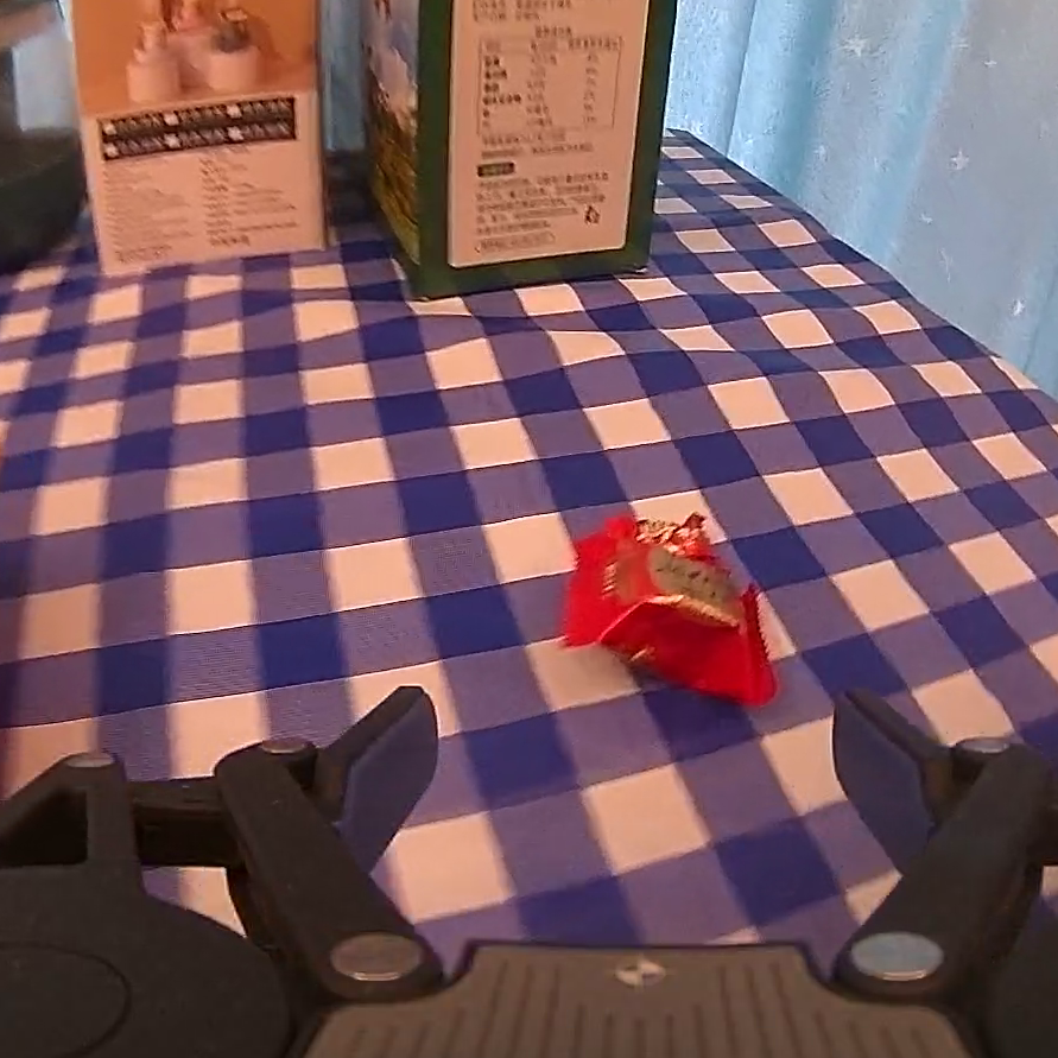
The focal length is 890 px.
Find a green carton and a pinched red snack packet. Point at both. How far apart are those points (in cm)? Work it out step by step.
Green carton: at (519, 6), depth ≈ 34.9 cm
Pinched red snack packet: at (651, 590), depth ≈ 24.9 cm
Difference across the image ≈ 24.8 cm
Depth difference = 34.9 - 24.9 = 10.0 cm
Straight-line distance = √(difference across the image² + depth difference²) = √(24.8² + 10.0²) = 26.7 cm
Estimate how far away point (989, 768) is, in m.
0.091
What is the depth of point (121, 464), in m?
0.307
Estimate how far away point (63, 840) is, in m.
0.075
